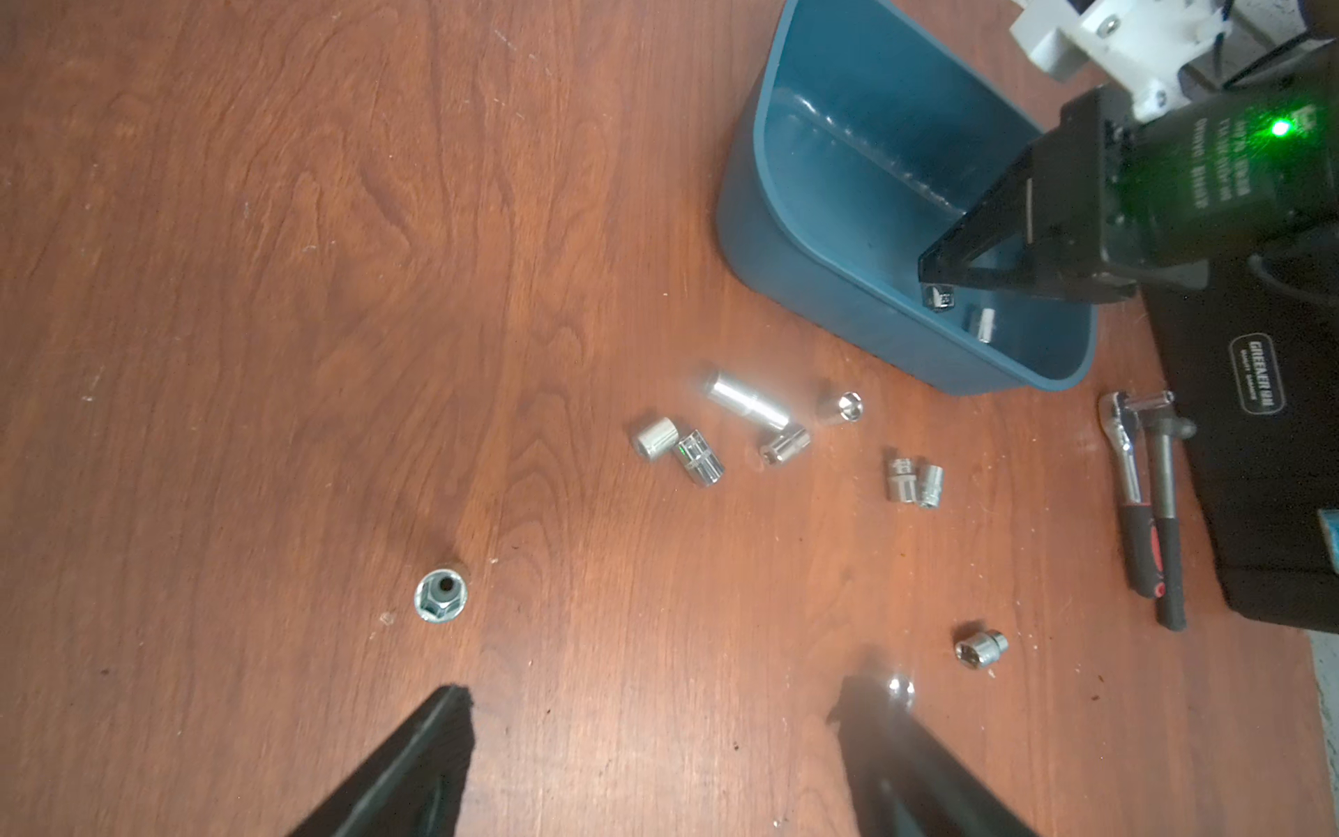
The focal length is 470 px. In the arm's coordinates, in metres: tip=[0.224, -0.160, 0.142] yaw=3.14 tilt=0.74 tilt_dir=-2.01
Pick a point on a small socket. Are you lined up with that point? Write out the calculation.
Small socket: pixel (792, 440)
Going straight down, the gripper lands at: (556, 593)
Offset right in the picture ≈ 0.124 m
Offset up in the picture ≈ 0.072 m
Picture right, in the arm's axes = (cos(yaw), sin(yaw)) = (cos(3.14), sin(3.14)) = (-1.000, 0.002)
Picture up, in the arm's axes = (-sin(yaw), cos(yaw)) = (-0.002, -1.000)
Move = offset right * picture right + offset up * picture up = 0.124 * (-1.000, 0.002) + 0.072 * (-0.002, -1.000) = (-0.124, -0.072) m
Goal = tip + move = (0.224, -0.160) + (-0.124, -0.072) = (0.100, -0.232) m
Distance to move = sqrt((-0.124)^2 + (-0.072)^2) = 0.143 m
Lined up (within 0.02 m)? 0.143 >= 0.02, so no
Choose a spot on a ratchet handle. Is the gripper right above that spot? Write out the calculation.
Ratchet handle: pixel (1137, 513)
Going straight down, the gripper lands at: (556, 593)
Offset right in the picture ≈ 0.434 m
Offset up in the picture ≈ 0.036 m
Picture right, in the arm's axes = (cos(yaw), sin(yaw)) = (cos(3.14), sin(3.14)) = (-1.000, 0.002)
Picture up, in the arm's axes = (-sin(yaw), cos(yaw)) = (-0.002, -1.000)
Move = offset right * picture right + offset up * picture up = 0.434 * (-1.000, 0.002) + 0.036 * (-0.002, -1.000) = (-0.434, -0.035) m
Goal = tip + move = (0.224, -0.160) + (-0.434, -0.035) = (-0.210, -0.195) m
Distance to move = sqrt((-0.434)^2 + (-0.035)^2) = 0.435 m
Lined up (within 0.02 m)? 0.435 >= 0.02, so no
